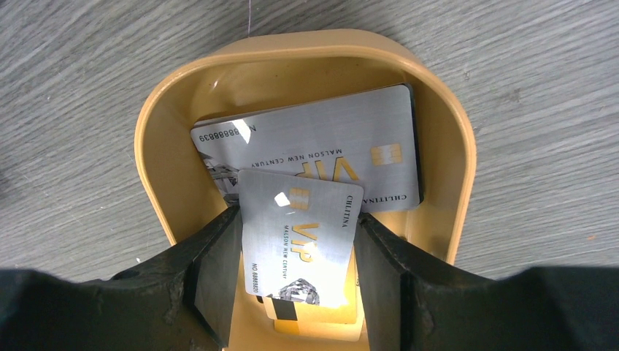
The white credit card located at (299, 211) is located 0.017 m from the end effector's fingertips.
